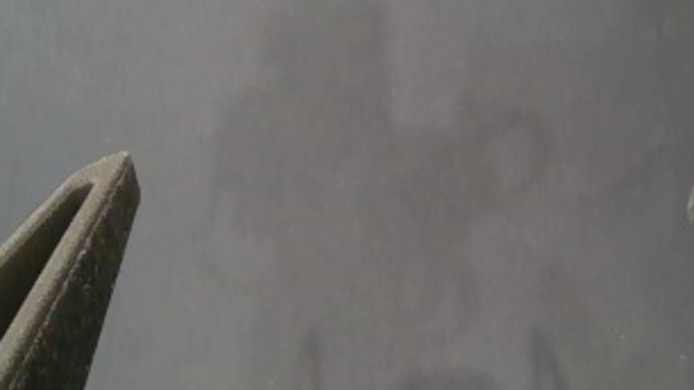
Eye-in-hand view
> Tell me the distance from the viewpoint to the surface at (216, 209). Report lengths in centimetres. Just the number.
35.8
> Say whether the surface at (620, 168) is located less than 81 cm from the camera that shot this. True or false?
true
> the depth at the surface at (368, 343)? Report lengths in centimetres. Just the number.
34.0
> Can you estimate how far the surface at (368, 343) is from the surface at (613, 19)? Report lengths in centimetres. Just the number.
19.6
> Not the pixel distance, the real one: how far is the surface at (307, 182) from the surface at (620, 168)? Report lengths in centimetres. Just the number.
14.8
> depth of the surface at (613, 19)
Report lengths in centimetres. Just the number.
35.8
